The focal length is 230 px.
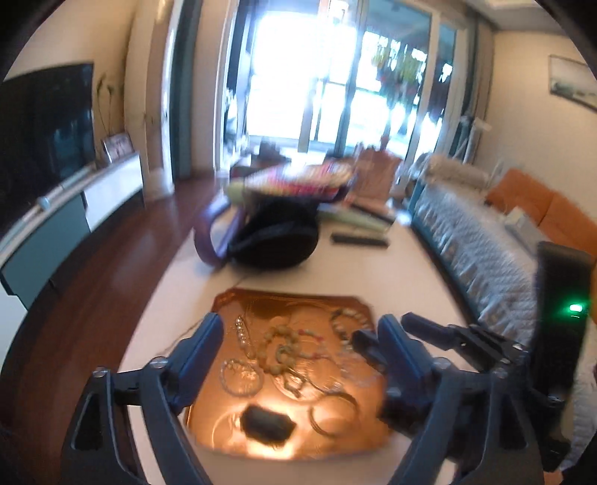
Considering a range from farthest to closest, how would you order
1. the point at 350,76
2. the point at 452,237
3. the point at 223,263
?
the point at 350,76 > the point at 452,237 > the point at 223,263

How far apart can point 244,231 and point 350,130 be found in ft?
6.673

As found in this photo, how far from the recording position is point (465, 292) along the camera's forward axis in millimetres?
939

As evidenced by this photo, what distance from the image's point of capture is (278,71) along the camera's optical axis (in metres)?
2.515

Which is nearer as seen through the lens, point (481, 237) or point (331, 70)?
point (481, 237)

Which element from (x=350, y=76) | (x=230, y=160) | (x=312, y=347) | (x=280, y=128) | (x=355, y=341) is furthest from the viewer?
(x=280, y=128)

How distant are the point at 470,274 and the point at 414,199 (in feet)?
2.637

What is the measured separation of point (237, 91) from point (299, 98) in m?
0.966

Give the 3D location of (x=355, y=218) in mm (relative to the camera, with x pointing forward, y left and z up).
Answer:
(606, -150, 92)

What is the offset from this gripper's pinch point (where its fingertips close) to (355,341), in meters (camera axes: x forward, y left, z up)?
(0.029, -0.042, -0.031)

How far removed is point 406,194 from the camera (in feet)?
6.796

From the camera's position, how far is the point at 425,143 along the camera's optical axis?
6.473ft

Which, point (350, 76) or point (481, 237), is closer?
point (481, 237)

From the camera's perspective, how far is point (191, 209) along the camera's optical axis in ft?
4.687

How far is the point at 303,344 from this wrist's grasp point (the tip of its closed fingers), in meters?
0.211

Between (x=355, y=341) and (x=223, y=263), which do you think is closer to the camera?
(x=355, y=341)

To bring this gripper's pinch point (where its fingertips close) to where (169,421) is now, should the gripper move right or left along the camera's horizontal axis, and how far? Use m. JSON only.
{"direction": "left", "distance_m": 0.037}

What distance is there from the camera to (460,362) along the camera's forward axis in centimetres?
29.9

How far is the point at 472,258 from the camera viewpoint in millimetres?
916

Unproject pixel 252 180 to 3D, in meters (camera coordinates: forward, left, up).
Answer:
(0.584, 0.127, 0.192)

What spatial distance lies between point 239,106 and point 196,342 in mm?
3161

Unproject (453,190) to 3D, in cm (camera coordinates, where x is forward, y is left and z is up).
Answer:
(121.1, -99.9, 40.6)

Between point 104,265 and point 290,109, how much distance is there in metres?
3.085

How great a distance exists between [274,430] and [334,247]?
406mm

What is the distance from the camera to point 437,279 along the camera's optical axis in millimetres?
482

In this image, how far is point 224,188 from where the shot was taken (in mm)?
622

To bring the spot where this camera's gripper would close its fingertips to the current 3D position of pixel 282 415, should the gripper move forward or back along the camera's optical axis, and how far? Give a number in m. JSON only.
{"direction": "forward", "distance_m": 0.089}
